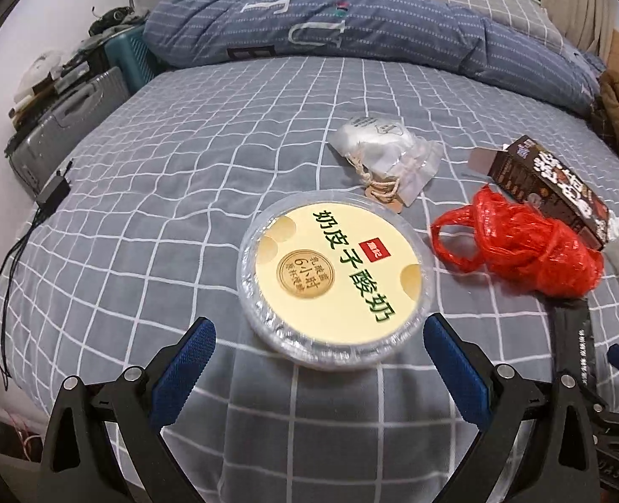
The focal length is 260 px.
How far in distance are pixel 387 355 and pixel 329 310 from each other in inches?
1.15

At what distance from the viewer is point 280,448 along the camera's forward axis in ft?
0.369

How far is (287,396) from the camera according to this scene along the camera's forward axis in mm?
130

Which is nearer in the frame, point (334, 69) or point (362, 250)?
point (362, 250)

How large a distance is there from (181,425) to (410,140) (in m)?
0.292

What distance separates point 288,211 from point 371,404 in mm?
115

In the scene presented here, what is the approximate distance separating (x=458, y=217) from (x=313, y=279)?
4.78 inches

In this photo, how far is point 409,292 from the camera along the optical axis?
4.03 inches

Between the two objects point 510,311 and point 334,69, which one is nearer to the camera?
point 510,311

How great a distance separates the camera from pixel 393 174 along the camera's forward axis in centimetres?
20.6

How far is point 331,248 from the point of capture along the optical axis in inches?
4.41

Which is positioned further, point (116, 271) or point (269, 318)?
point (116, 271)

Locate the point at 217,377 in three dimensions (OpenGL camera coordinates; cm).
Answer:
(-5.7, -7.8, -14.0)

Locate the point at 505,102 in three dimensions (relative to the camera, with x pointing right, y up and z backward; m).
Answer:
(0.481, 0.369, -0.423)

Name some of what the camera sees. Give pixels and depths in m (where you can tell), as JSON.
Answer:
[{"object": "yellow yoghurt cup", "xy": [335, 276], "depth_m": 0.104}, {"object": "small white bag", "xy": [384, 158], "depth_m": 0.208}, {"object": "blue duvet", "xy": [363, 28]}]

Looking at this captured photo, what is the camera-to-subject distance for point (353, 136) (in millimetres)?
222

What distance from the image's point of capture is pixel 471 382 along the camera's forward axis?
0.064 m

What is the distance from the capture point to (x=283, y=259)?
106mm
